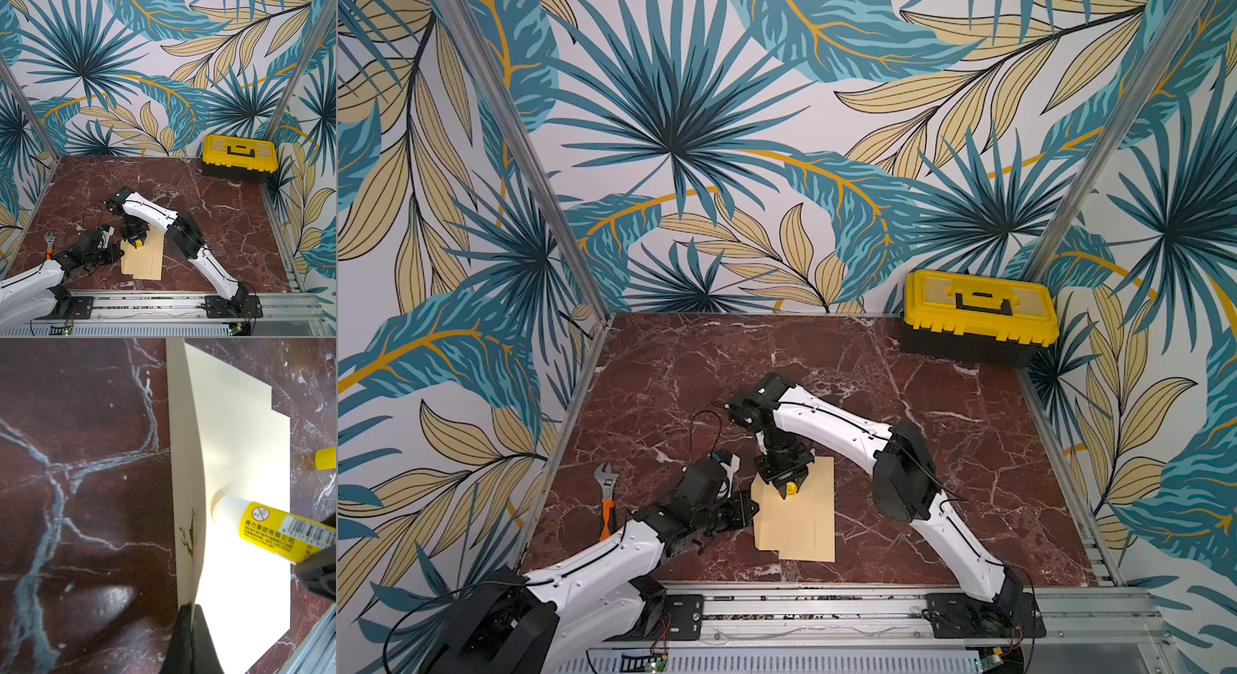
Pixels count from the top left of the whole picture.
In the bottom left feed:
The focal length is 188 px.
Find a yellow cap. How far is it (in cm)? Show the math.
Location: (329, 458)
Edge pixels: (327, 448), (330, 468)
Size in the image = sqrt((330 - 327)^2 + (468 - 448)^2) = 20 px
Real size ≈ 2.5 cm
Depth = focal length * real size / size in the image = 188 * 2.5 / 20 = 23.5 cm
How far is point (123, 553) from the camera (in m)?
0.097
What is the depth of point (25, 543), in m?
0.074
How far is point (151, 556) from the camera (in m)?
0.107
